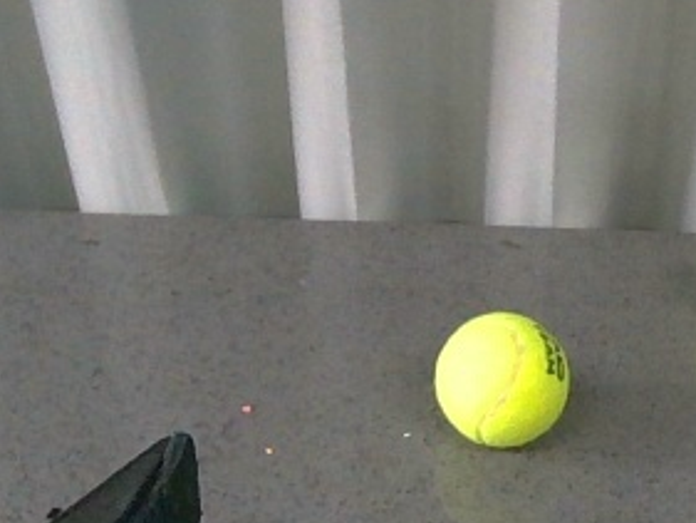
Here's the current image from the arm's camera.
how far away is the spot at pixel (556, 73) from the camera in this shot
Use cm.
Around 62.3 cm.

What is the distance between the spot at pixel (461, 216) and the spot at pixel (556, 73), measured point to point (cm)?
Somewhere around 14.7 cm.

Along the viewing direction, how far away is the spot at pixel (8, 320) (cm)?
That's 61.7 cm.

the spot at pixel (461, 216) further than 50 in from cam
no

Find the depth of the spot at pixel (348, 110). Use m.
It's 0.656 m away.

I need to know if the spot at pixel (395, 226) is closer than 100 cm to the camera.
yes

